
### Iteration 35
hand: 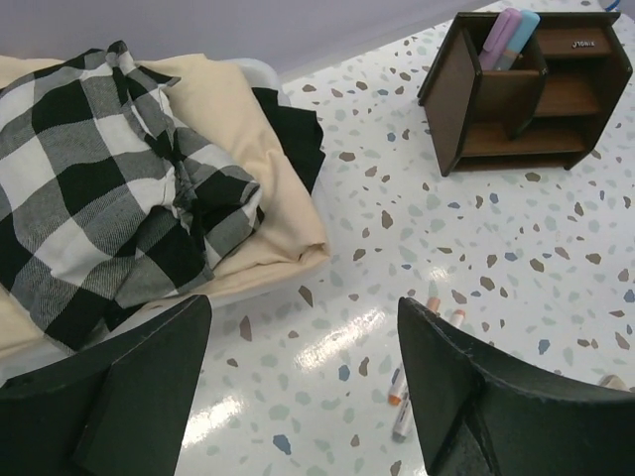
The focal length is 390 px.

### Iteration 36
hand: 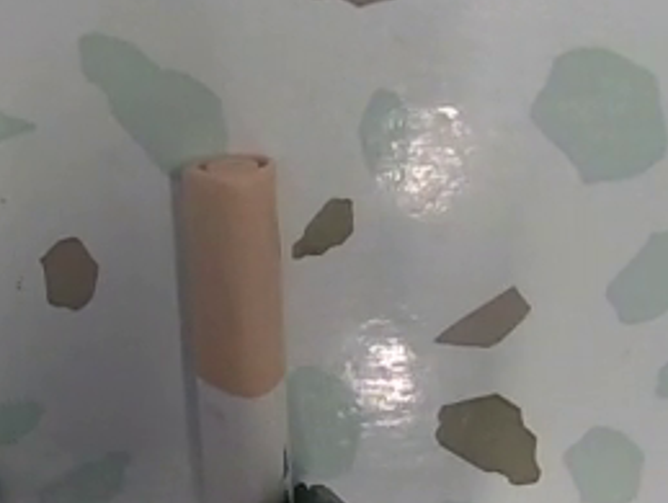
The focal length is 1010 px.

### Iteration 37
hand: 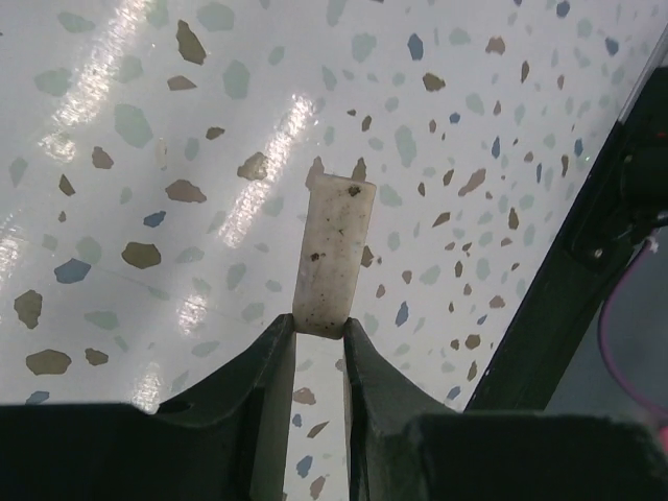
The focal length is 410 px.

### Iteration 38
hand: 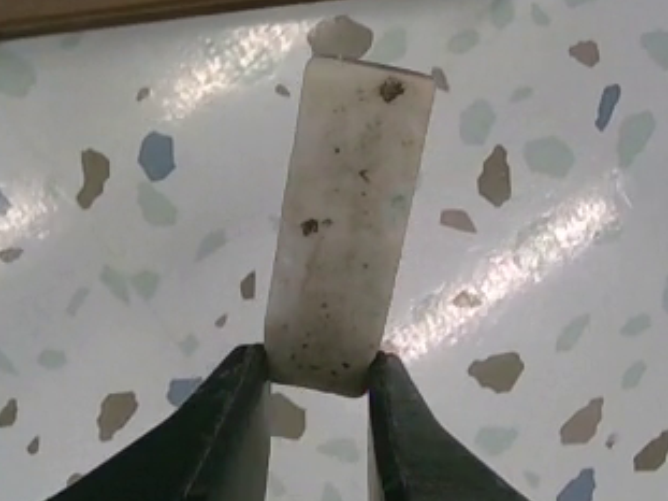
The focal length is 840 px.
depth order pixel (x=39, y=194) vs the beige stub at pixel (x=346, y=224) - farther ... pixel (x=39, y=194)
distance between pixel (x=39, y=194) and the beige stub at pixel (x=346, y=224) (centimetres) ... 17.4
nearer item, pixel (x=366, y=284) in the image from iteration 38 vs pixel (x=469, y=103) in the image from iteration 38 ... pixel (x=366, y=284) in the image from iteration 38
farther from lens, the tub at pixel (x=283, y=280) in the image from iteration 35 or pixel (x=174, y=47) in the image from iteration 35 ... pixel (x=174, y=47) in the image from iteration 35
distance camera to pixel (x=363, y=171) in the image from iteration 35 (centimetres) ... 50.3
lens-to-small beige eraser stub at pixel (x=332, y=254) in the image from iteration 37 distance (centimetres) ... 13.3
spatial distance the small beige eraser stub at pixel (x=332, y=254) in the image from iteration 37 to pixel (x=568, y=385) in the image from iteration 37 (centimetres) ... 42.9
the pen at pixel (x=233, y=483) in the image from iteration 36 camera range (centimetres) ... 14.8
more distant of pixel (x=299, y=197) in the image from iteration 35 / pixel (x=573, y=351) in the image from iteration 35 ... pixel (x=573, y=351) in the image from iteration 35
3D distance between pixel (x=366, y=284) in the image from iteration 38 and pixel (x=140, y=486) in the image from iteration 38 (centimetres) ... 5.8
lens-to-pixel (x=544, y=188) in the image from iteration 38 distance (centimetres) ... 29.0
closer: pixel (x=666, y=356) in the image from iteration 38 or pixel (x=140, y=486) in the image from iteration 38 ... pixel (x=140, y=486) in the image from iteration 38
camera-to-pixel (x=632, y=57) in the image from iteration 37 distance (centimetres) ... 37.1
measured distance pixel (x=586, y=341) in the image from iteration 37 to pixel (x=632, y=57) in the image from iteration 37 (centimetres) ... 28.6
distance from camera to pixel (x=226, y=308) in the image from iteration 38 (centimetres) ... 28.7
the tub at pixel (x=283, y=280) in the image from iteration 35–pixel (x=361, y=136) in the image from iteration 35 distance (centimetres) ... 28.8
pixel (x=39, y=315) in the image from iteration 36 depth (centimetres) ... 13.6
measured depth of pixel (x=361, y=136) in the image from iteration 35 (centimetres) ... 52.6
